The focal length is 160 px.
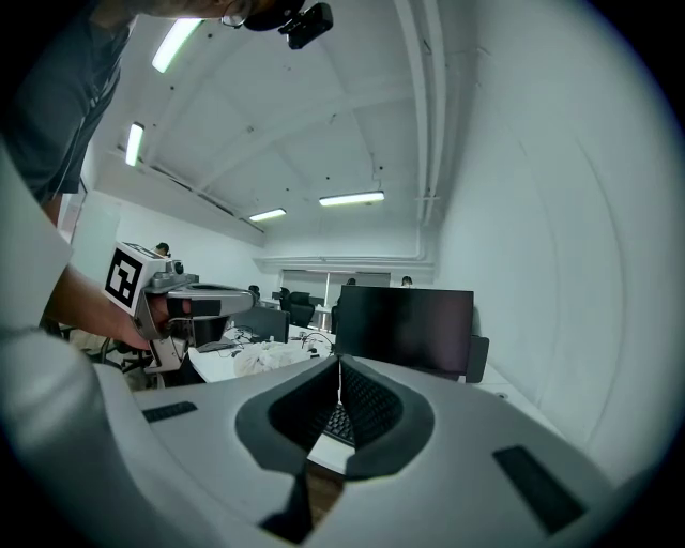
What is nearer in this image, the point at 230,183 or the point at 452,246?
the point at 452,246

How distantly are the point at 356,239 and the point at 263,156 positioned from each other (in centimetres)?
252.3

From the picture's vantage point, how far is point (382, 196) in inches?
95.00

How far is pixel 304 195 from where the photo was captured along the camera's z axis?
131.43 inches

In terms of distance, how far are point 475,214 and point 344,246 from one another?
9.261ft

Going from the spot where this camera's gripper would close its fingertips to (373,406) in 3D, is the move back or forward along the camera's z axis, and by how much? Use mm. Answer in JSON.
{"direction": "back", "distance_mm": 34}

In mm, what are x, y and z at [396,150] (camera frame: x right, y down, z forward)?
(808, -1869, 2001)

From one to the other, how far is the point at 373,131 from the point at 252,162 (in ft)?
7.151

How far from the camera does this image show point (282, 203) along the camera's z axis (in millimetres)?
3719

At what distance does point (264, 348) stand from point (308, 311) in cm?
148.4

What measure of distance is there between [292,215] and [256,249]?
1.687 m

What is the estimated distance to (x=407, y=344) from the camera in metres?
0.635

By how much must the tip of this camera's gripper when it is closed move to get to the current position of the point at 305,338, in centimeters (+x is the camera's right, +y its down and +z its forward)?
(-30.1, 47.8, 116.9)

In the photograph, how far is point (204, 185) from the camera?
2728 mm

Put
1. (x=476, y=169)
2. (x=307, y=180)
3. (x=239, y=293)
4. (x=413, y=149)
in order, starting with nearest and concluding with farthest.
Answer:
(x=239, y=293) < (x=476, y=169) < (x=413, y=149) < (x=307, y=180)

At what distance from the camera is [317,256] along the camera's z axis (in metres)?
3.852

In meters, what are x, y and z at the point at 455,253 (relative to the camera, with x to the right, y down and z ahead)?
(1.558, -0.303, 1.957)

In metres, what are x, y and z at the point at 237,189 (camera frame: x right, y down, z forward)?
(-2.499, -2.019, 3.173)

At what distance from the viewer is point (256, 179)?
2863mm

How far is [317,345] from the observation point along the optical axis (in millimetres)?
1175

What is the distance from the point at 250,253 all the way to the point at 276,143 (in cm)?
337.5

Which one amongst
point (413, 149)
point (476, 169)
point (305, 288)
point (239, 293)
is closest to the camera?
point (239, 293)

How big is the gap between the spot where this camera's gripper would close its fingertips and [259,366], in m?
0.580

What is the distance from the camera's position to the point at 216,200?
11.097 ft

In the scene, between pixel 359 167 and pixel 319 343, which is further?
pixel 359 167

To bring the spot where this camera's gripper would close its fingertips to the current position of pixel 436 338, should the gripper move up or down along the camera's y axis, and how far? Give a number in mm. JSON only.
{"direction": "down", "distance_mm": 213}

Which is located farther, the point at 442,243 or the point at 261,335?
the point at 442,243
